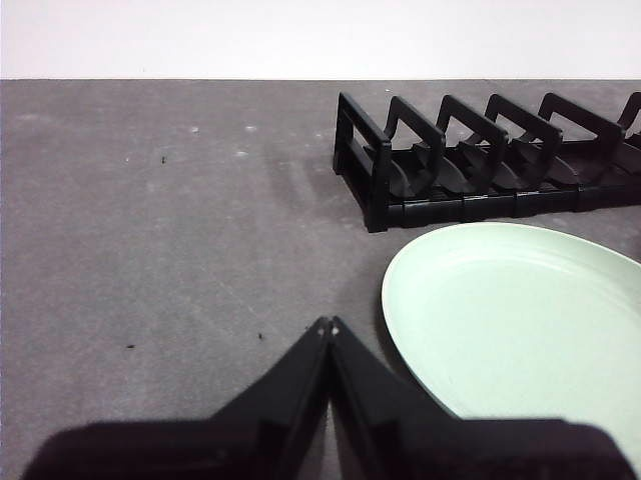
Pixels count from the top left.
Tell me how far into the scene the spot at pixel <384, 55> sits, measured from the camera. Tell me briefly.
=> I'd say 28.4 inches.
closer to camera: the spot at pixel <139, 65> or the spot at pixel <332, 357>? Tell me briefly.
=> The spot at pixel <332, 357>, by the look of it.
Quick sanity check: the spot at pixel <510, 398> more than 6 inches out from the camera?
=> Yep
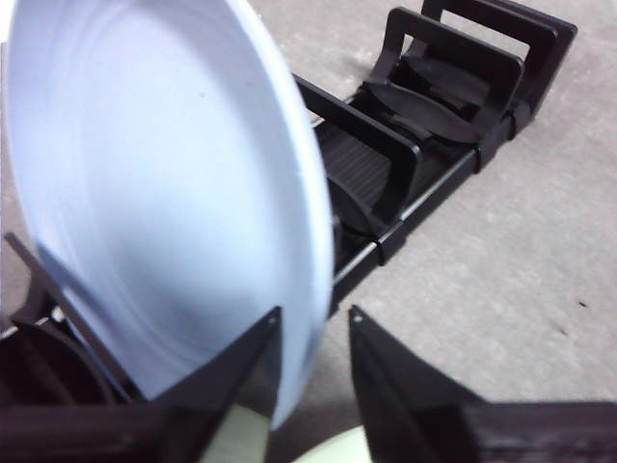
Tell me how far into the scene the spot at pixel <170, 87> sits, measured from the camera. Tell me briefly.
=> I'd say 6.5 inches.
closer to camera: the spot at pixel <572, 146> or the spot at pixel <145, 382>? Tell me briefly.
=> The spot at pixel <145, 382>, by the look of it.
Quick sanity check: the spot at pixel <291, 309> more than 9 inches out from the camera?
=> Nope
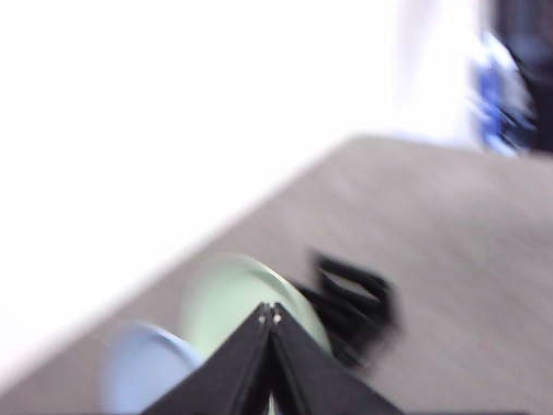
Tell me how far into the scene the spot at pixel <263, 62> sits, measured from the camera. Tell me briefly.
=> I'd say 37.9 inches.
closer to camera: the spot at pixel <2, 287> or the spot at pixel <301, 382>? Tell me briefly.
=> The spot at pixel <301, 382>, by the look of it.
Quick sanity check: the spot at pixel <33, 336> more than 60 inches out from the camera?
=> Nope
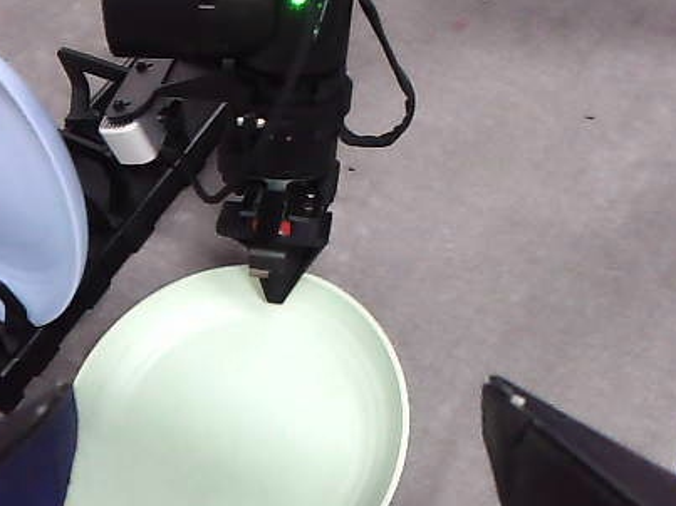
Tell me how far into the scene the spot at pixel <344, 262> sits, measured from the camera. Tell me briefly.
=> I'd say 19.5 inches.
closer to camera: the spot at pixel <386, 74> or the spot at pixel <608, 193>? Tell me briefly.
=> The spot at pixel <608, 193>, by the look of it.
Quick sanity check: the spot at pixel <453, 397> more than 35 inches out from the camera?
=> Nope
